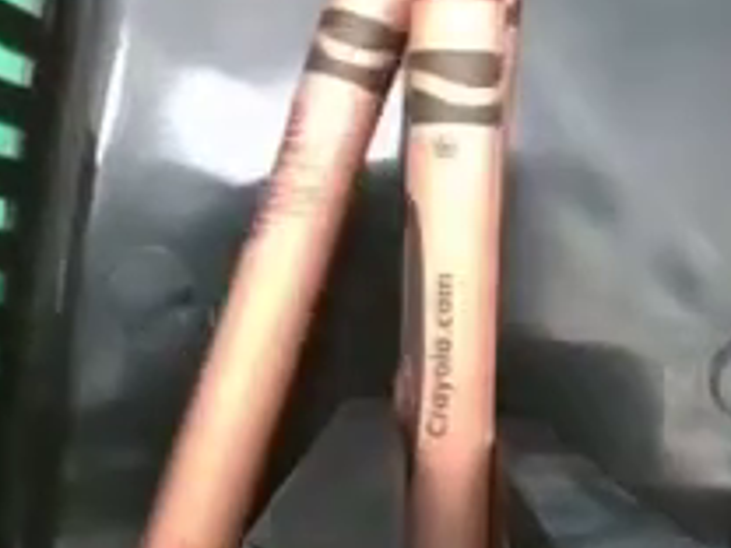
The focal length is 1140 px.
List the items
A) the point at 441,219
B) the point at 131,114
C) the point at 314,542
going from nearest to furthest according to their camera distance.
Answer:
the point at 314,542 → the point at 441,219 → the point at 131,114

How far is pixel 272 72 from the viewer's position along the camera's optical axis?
0.389 ft

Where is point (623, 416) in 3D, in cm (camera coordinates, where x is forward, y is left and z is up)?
(12.2, -2.7, -1.5)

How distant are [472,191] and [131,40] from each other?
0.043m

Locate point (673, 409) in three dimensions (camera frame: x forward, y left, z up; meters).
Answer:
(0.122, -0.033, -0.014)

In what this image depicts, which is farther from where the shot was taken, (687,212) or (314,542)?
(687,212)

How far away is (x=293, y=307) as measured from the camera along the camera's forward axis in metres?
0.112

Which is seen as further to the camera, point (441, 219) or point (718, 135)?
point (718, 135)

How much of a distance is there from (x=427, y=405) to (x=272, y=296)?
2.1cm

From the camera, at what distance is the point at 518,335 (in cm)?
12.2

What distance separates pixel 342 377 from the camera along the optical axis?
122 mm

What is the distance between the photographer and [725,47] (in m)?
0.120

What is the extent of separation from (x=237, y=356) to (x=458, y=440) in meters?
0.025

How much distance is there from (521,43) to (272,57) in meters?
0.026

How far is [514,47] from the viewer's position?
0.368ft

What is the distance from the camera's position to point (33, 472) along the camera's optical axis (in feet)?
0.394

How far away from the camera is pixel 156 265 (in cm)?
12.0
